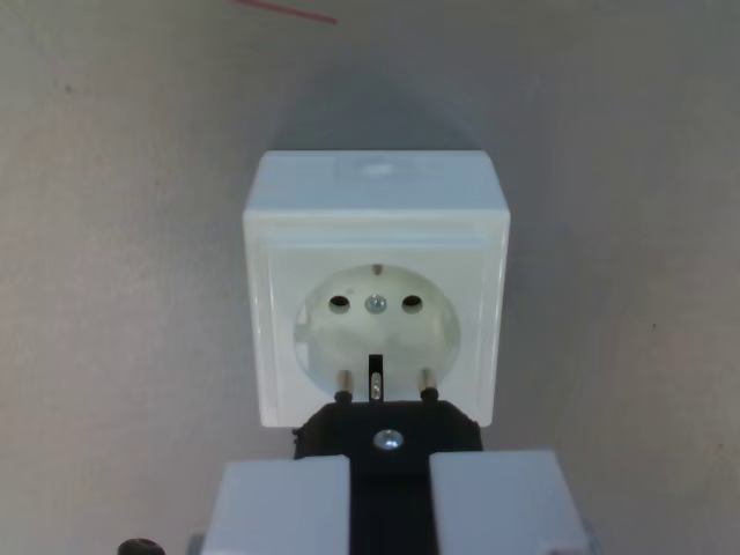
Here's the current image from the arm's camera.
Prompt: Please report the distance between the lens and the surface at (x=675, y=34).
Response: 186 mm

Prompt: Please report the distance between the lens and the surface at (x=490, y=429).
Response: 244 mm

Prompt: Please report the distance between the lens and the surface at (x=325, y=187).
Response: 172 mm

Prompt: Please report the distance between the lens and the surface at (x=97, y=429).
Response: 243 mm

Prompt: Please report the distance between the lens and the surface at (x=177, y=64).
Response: 189 mm

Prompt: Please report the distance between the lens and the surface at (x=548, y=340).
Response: 228 mm

